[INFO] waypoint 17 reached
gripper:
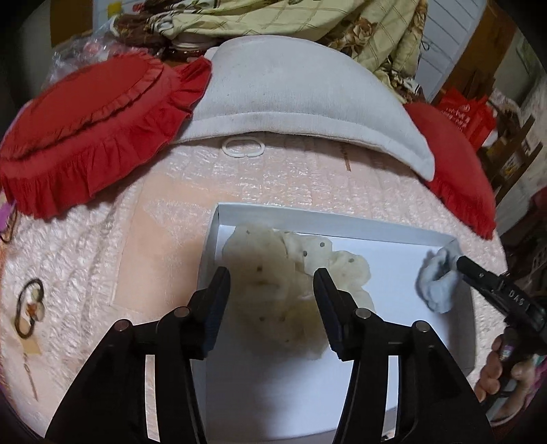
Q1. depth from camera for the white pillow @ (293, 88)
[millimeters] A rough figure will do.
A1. 209 mm

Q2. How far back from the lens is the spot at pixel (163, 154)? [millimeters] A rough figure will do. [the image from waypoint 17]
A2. 196 mm

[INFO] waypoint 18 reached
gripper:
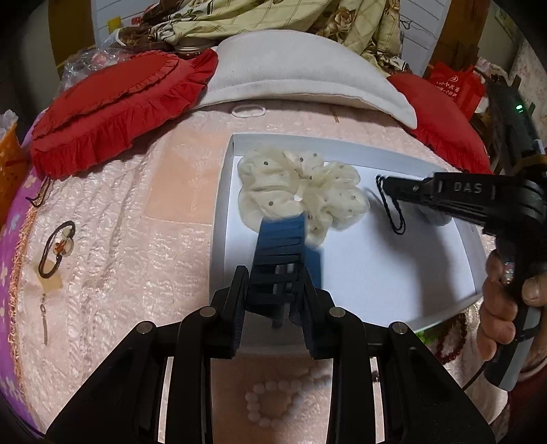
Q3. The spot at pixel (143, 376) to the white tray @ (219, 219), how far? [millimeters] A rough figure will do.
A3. 137 mm

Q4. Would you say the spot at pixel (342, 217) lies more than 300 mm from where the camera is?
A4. no

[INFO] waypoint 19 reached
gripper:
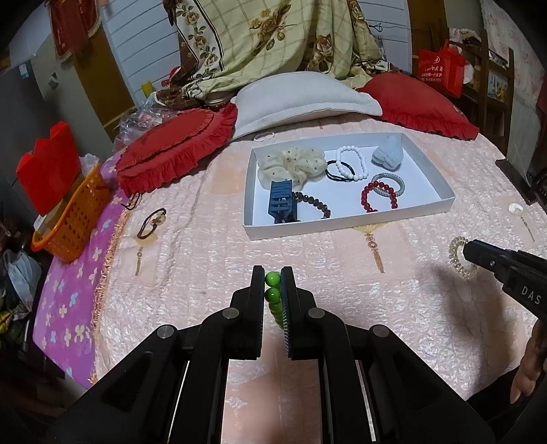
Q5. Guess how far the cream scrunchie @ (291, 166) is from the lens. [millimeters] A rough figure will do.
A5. 337 mm

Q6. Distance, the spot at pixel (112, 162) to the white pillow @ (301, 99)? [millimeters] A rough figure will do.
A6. 761 mm

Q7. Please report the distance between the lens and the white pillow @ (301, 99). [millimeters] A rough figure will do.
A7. 447 mm

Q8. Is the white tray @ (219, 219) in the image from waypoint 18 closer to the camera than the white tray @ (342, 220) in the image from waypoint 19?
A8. yes

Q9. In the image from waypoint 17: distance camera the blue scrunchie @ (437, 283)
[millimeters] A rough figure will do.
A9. 172 mm

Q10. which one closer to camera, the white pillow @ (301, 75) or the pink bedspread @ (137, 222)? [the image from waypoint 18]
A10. the pink bedspread

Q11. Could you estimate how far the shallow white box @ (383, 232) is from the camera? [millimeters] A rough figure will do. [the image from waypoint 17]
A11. 209 mm

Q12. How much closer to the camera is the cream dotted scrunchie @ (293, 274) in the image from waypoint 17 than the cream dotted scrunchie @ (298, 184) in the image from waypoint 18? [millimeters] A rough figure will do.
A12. 31 mm

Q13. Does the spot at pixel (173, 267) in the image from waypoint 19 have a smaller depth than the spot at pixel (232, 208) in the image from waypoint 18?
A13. no

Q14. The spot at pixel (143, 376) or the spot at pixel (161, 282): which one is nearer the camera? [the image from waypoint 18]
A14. the spot at pixel (143, 376)

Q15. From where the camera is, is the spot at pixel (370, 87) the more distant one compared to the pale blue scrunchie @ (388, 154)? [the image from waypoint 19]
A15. yes

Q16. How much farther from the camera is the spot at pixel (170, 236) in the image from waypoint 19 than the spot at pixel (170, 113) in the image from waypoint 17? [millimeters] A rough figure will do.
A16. 165 mm

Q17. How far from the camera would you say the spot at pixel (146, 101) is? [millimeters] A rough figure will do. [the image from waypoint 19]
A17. 809 mm

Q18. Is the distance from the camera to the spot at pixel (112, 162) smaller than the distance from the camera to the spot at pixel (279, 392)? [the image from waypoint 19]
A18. no

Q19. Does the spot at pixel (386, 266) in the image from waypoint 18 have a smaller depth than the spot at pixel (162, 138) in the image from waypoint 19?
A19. yes

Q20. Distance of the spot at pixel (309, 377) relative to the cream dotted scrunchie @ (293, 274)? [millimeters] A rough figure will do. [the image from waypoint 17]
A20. 94 mm

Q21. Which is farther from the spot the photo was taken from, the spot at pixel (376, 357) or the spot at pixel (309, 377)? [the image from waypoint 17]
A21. the spot at pixel (309, 377)

